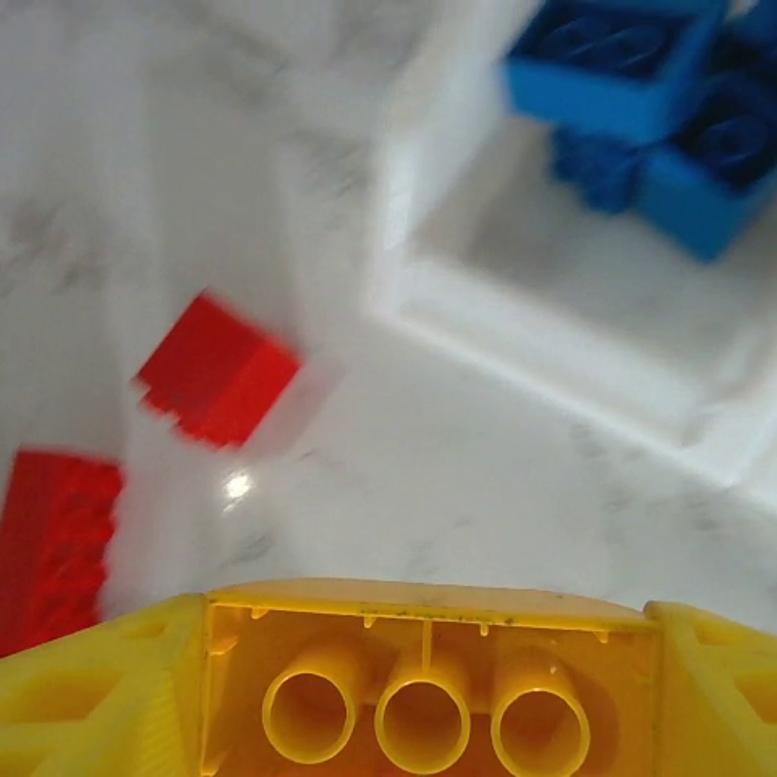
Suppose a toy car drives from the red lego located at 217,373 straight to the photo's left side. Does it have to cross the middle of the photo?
no

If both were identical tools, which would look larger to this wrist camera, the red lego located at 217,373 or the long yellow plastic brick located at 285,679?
the long yellow plastic brick

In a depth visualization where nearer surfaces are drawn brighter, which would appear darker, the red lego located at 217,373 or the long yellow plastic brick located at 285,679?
the red lego

